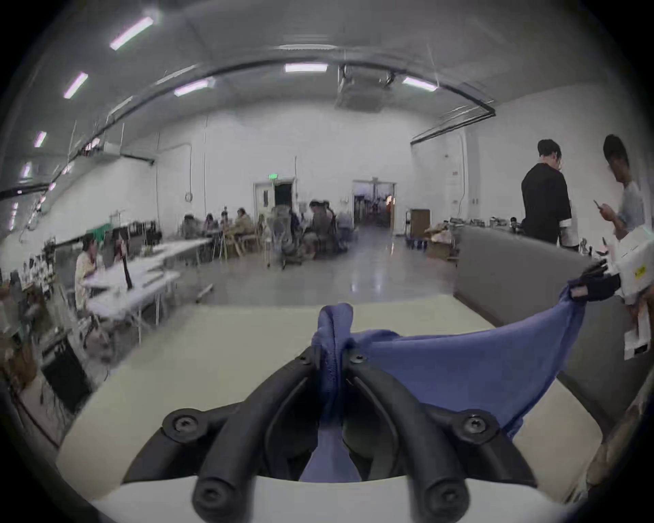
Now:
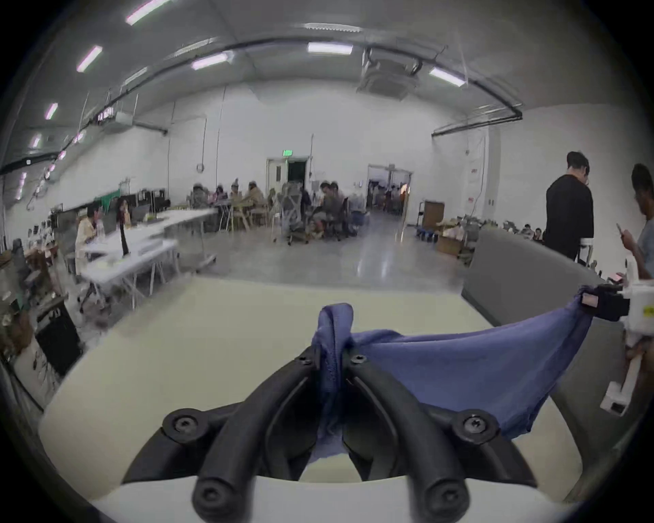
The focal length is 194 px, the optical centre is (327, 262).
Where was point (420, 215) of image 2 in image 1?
[407, 224]
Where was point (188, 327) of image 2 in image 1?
[198, 353]
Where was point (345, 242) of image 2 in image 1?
[337, 260]
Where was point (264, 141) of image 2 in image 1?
[249, 167]
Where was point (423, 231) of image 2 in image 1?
[412, 239]
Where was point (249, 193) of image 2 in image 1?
[239, 220]
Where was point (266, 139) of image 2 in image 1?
[251, 165]
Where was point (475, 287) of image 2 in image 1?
[466, 286]
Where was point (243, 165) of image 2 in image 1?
[230, 192]
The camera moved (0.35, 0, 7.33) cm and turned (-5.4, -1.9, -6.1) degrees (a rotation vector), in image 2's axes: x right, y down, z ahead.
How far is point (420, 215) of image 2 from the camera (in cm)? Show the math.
Match in image 1: (407, 224)
Lens distortion: too large to triangulate
Depth by eye ~ 542.2 cm
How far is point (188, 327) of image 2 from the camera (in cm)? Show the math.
Match in image 1: (198, 353)
Lens distortion: too large to triangulate
Depth by eye ~ 68.7 cm
